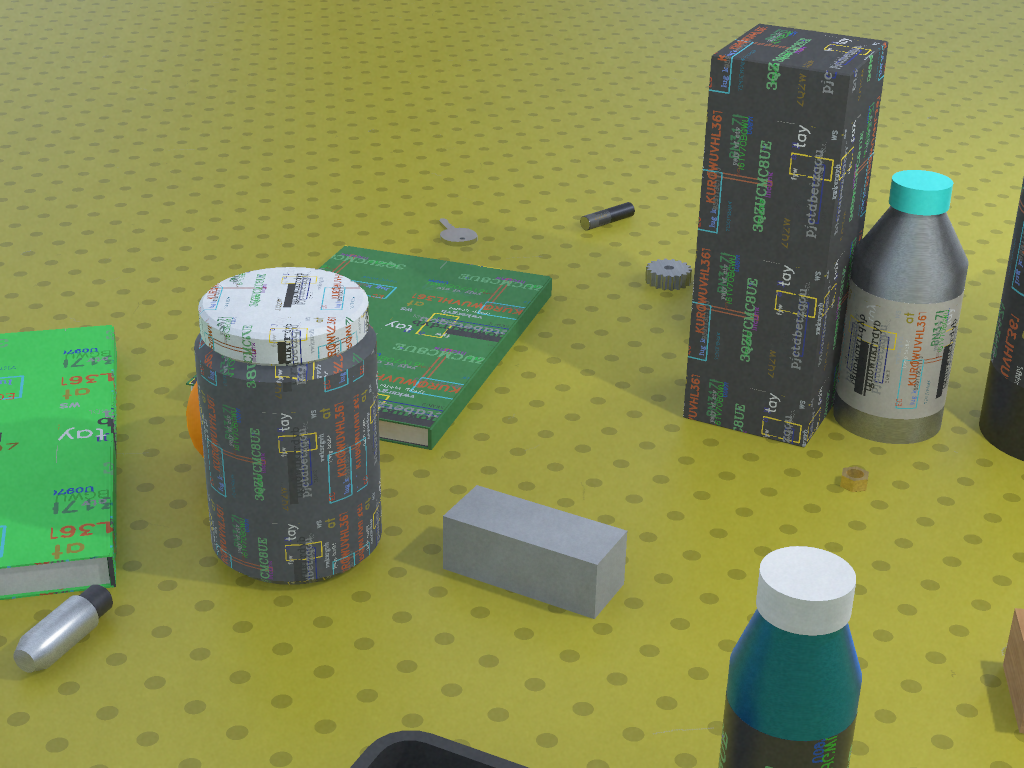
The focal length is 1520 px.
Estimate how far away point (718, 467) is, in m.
0.774
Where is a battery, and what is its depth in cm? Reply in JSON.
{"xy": [607, 216], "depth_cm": 106.0}
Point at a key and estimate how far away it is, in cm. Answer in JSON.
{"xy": [456, 235], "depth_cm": 103.6}
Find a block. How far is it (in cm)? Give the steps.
Pixel: (535, 550)
Edge pixels: (443, 523), (623, 578)
Size in pixels = sqrt((623 - 443)^2 + (578 - 523)^2) = 188 px
Actual size: about 8.4 cm
Distance from the camera = focal length * actual size / size in pixels = 1520 * 8.4 / 188 = 67.9 cm
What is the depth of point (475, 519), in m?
0.675
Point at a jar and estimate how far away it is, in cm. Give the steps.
Pixel: (289, 423)
Edge pixels: (282, 267), (293, 584)
Size in pixels = sqrt((293 - 282)^2 + (584 - 267)^2) = 317 px
Actual size: about 14.0 cm
Distance from the camera = focal length * actual size / size in pixels = 1520 * 14.0 / 317 = 67.1 cm
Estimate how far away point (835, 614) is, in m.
0.469
